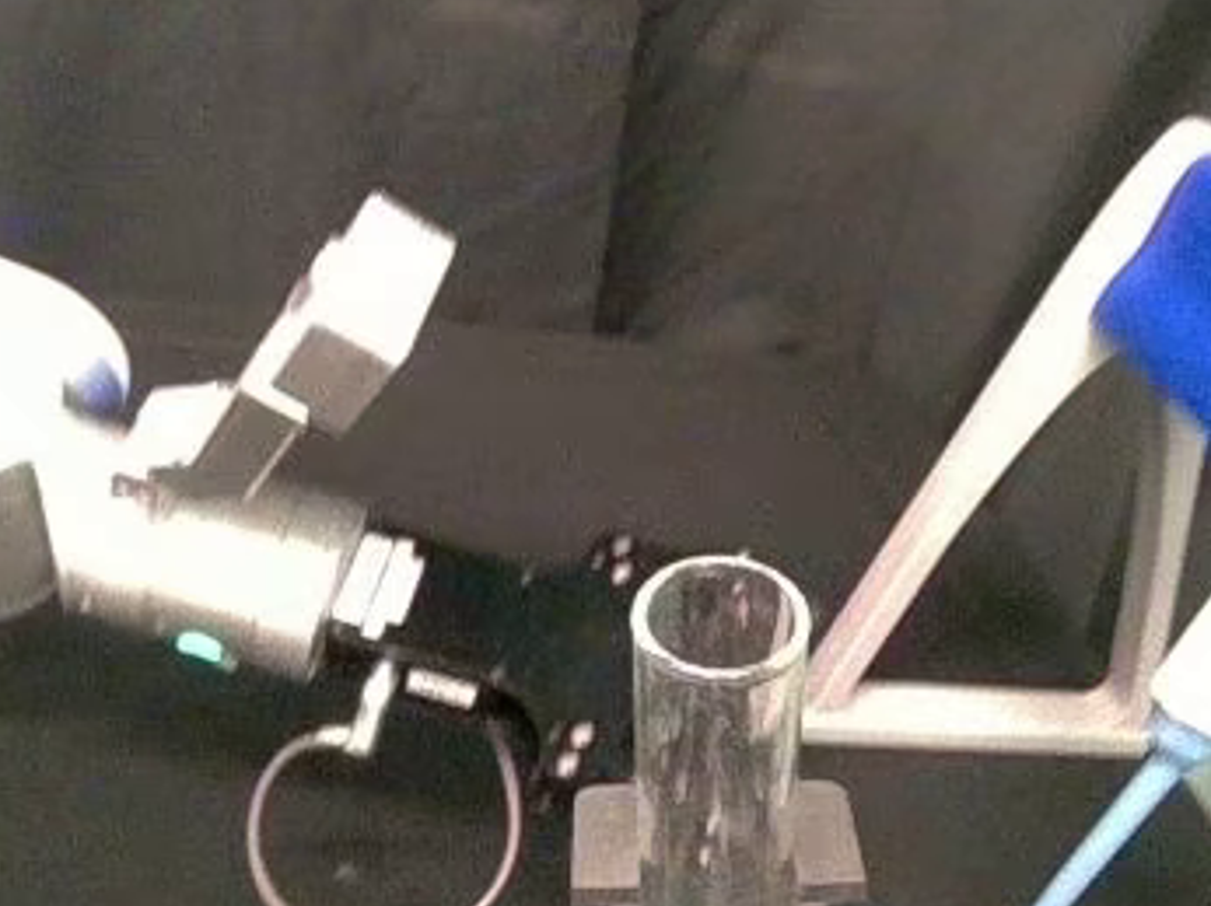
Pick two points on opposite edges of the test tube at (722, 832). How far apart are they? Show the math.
Actual span: about 1.7 cm
Edges: (642, 832), (789, 832)
Span in pixels = 789 - 642 = 147 px
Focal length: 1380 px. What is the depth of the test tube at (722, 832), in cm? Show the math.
Distance = focal length * actual span / span in pixels = 1380 * 1.7 / 147 = 16.0 cm
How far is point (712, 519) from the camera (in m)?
0.710
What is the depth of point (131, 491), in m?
0.390
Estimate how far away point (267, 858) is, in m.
0.469
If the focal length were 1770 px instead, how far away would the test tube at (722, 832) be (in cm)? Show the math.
Distance = focal length * actual span / span in pixels = 1770 * 1.7 / 147 = 20.5 cm
